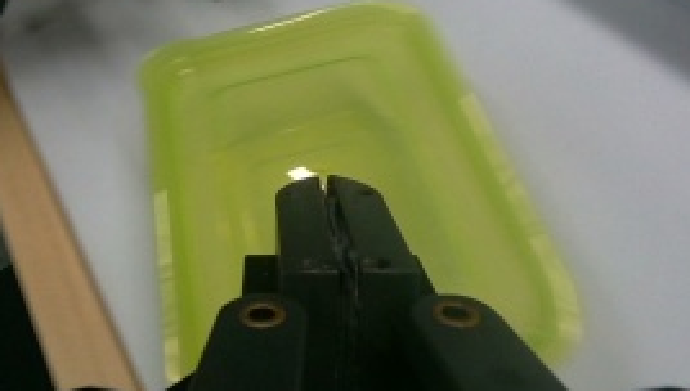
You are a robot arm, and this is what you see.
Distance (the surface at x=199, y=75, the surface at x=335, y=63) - 6 cm.
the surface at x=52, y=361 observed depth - 20 cm.
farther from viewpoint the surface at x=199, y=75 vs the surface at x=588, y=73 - The surface at x=588, y=73.
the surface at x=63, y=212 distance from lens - 24 cm.
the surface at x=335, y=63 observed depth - 23 cm.
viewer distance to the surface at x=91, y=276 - 22 cm.
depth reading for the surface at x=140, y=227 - 23 cm.
